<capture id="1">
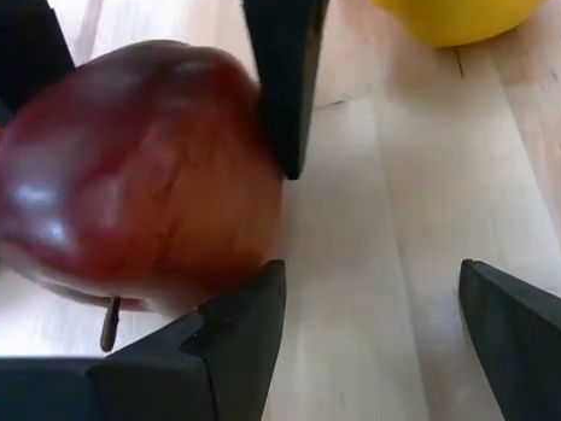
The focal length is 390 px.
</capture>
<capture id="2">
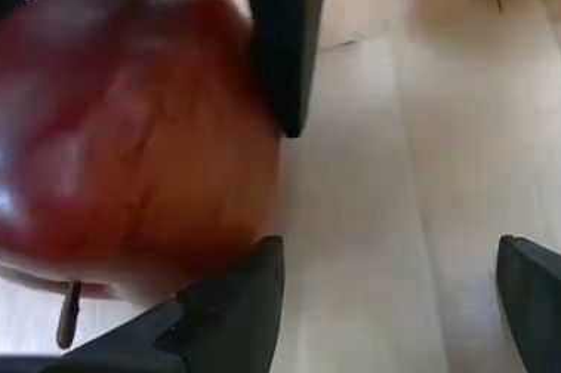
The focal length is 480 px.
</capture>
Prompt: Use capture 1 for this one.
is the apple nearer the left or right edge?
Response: Left

